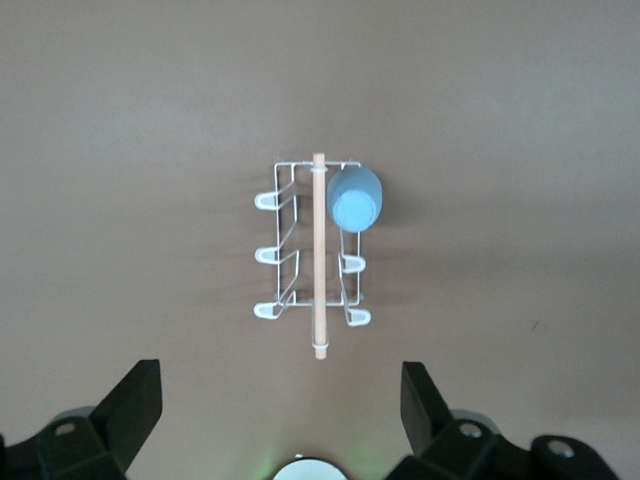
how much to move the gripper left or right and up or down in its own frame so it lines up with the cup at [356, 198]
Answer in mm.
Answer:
Right 68 mm, up 73 mm
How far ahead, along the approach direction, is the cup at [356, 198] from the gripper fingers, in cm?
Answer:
Around 32.3 cm
